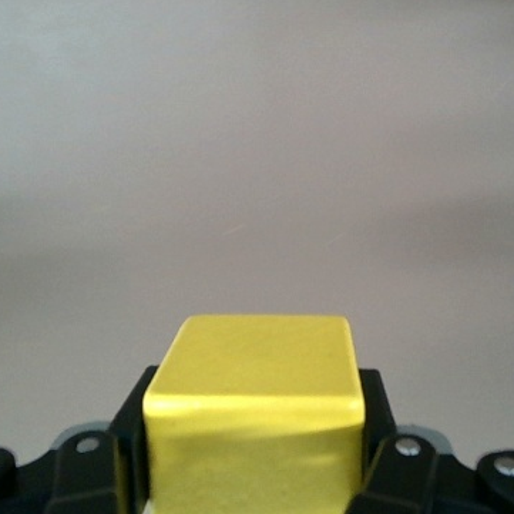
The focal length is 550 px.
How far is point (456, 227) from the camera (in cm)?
53.6
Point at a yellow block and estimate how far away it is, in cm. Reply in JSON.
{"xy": [257, 409], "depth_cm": 12.0}
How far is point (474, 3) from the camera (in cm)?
48.4
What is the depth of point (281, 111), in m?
0.51
